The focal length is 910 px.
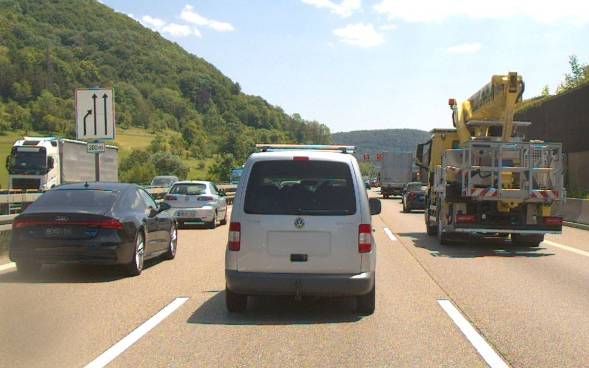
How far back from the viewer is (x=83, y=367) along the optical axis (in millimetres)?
7410

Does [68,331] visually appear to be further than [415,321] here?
No

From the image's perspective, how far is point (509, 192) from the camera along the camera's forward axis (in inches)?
739

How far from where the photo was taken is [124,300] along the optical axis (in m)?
11.5

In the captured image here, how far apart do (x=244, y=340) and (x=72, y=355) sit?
1.64 meters

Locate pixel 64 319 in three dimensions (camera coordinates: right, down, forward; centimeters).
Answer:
(-248, 139, 997)

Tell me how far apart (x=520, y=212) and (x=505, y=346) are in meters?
11.6

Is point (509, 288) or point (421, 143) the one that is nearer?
point (509, 288)

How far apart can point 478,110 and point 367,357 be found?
15702 millimetres

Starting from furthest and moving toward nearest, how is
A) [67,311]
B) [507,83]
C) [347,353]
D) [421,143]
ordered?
[421,143], [507,83], [67,311], [347,353]

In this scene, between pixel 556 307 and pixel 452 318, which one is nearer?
pixel 452 318

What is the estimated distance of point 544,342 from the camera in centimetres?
840

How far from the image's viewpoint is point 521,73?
19.6 m

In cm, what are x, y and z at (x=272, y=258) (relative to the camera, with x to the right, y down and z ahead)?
(-22, 76, 967)

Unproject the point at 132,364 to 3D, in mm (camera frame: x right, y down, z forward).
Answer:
(-1339, 1424, 7606)

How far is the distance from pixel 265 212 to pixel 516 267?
756 centimetres

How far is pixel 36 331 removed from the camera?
9.21 meters

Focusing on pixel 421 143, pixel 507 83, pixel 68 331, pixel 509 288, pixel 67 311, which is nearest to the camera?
pixel 68 331

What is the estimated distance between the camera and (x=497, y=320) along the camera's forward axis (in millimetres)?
9863

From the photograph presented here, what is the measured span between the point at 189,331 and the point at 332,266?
162cm

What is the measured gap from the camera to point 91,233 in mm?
13321

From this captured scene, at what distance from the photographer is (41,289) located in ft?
41.2

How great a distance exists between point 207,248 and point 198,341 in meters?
11.4
